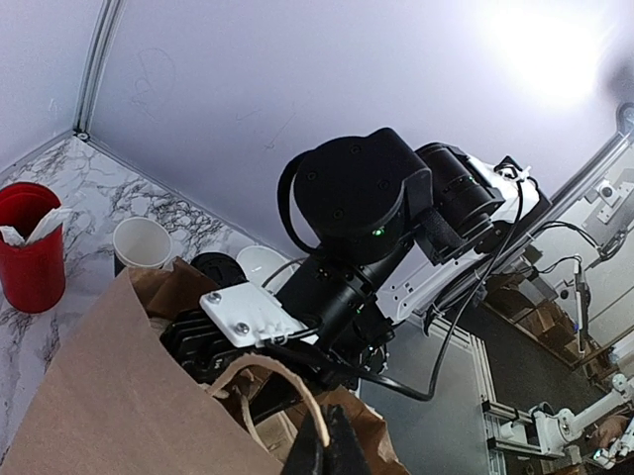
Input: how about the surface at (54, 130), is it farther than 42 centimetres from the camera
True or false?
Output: True
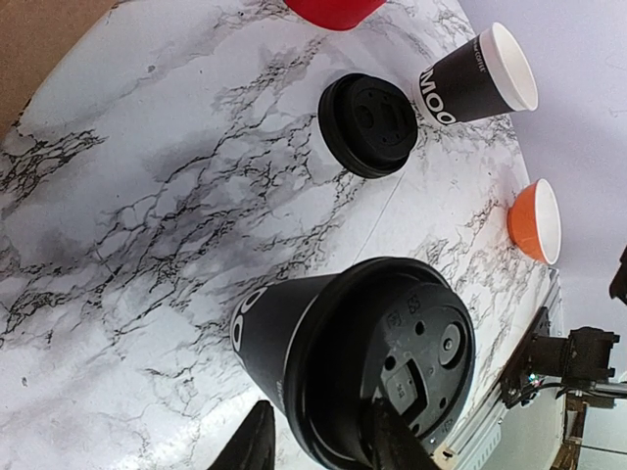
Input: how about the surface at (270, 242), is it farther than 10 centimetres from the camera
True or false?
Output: True
